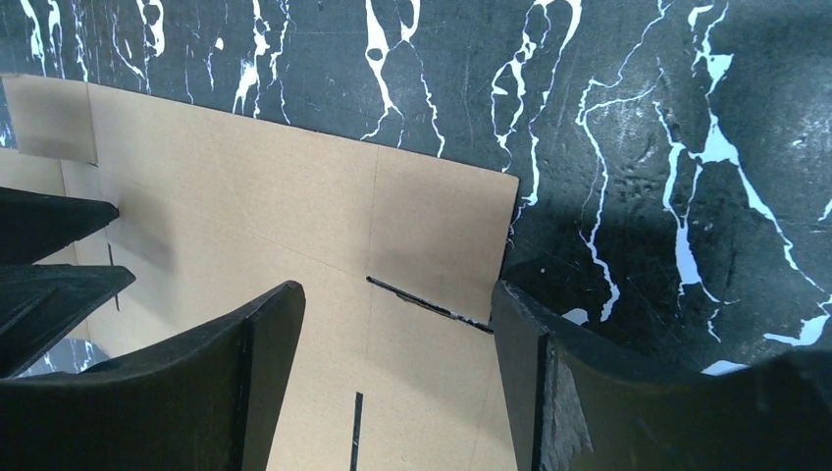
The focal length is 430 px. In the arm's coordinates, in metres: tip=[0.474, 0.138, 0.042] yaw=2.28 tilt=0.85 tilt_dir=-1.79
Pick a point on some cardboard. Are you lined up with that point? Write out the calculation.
Cardboard: at (261, 203)
Going straight down, the gripper lands at: (430, 272)
Error right in the picture ≈ -0.100 m
Error up in the picture ≈ 0.020 m
Picture right, in the arm's axes = (cos(yaw), sin(yaw)) = (cos(2.28), sin(2.28)) = (-0.651, 0.759)
Picture up, in the arm's axes = (-sin(yaw), cos(yaw)) = (-0.759, -0.651)
Move = error right · picture right + error up · picture up = -0.100 · (-0.651, 0.759) + 0.020 · (-0.759, -0.651) = (0.050, -0.089) m
Goal = tip + move = (0.474, 0.138) + (0.050, -0.089) = (0.524, 0.049) m
Length of the move = √(0.050² + (-0.089)²) = 0.102 m
Lined up (within 0.02 m)? 0.102 ≥ 0.02, so no
